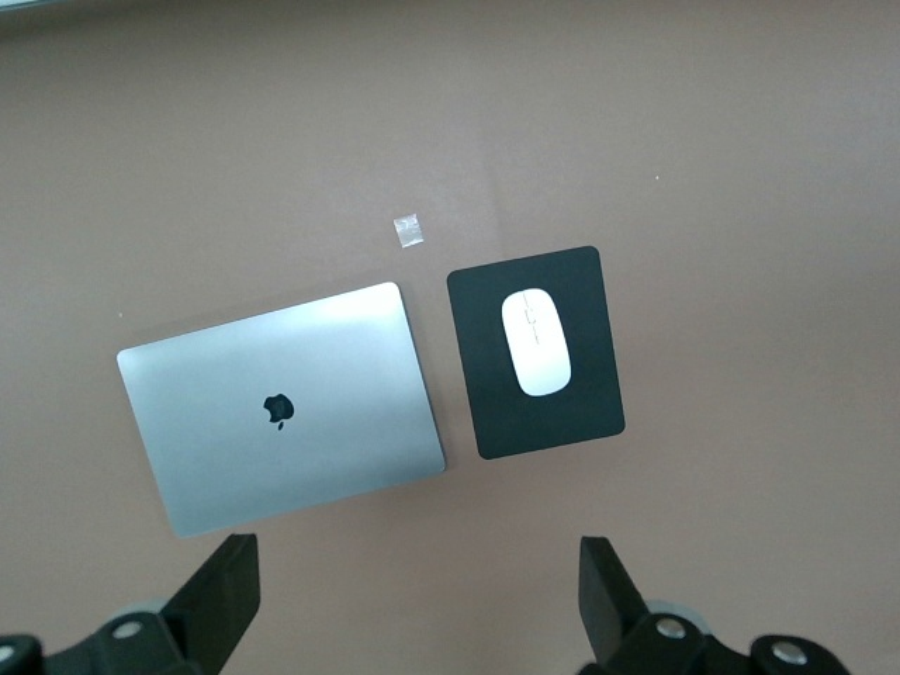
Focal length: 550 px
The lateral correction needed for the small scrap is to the left.
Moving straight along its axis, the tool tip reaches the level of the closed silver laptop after 40.3 cm.
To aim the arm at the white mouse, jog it 9.8 cm to the right and 2.7 cm up.
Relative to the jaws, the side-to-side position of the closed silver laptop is 17.1 cm to the left.
